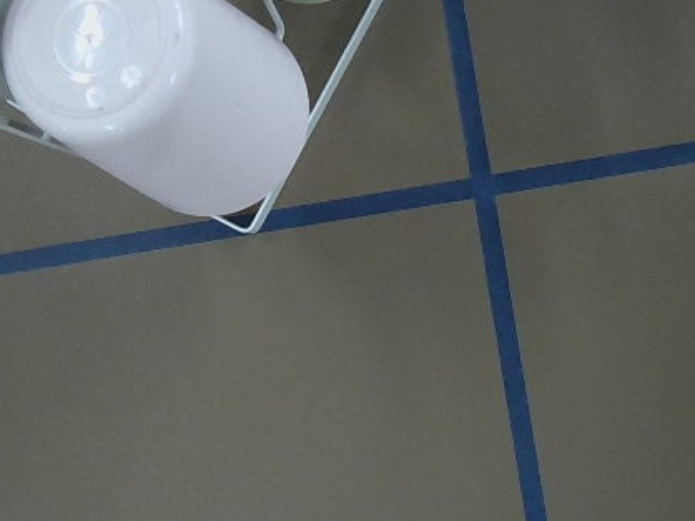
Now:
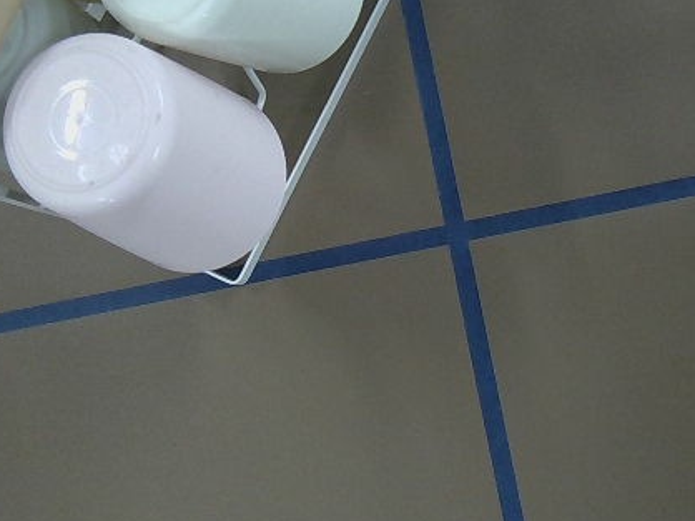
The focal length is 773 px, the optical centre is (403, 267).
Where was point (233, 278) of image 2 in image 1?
[245, 226]
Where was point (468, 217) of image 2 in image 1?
[495, 170]
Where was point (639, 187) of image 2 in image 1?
[678, 144]
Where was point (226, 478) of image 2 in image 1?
[232, 434]
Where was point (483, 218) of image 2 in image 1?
[511, 172]
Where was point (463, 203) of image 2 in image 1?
[490, 155]
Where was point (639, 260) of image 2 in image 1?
[674, 222]
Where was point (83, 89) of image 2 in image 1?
[94, 3]
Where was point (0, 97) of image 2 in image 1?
out of view
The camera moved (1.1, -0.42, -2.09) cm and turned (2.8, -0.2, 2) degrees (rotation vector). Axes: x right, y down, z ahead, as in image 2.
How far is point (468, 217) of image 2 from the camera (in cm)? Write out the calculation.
In image 1: (495, 170)
Lens distortion: small
Corrected for the turn = (495, 170) rotated by (-2.8, 0.2, -2) degrees = (495, 205)
Shift in x = 495 - 468 = 27 px
Pixels from centre = 495 - 403 = 92 px
Depth = (focal length * move right - pixels from centre * move ahead) / shift = (773 * 1.1 - 92 * (-2.09)) / 27 = (850.3 - (-192.28)) / 27 = 1042.58 / 27 = 38.6 cm
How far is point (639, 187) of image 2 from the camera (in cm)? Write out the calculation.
In image 1: (678, 144)
Lens distortion: small
Corrected for the turn = (678, 144) rotated by (-2.8, 0.2, -2) degrees = (675, 173)
Shift in x = 675 - 639 = 36 px
Pixels from centre = 675 - 403 = 272 px
Depth = (focal length * move right - pixels from centre * move ahead) / shift = (773 * 1.1 - 272 * (-2.09)) / 36 = (850.3 - (-568.48)) / 36 = 1418.78 / 36 = 39.4 cm
